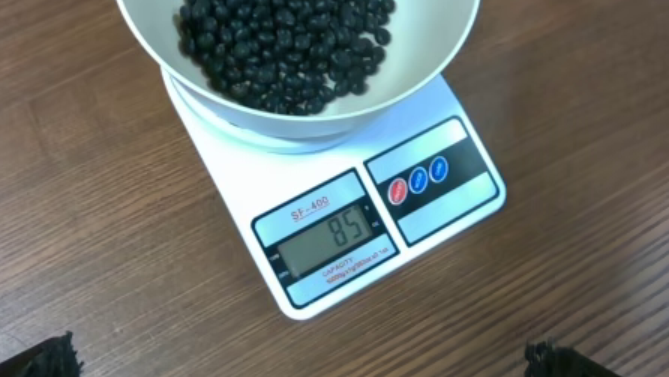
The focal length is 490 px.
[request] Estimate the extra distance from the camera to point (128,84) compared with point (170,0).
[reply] 4.1 cm.
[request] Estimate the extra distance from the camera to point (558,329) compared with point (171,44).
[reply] 4.6 cm.
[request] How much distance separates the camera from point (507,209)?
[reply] 31.1 cm.
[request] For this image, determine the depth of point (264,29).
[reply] 26.4 cm.
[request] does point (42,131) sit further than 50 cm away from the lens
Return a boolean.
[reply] False
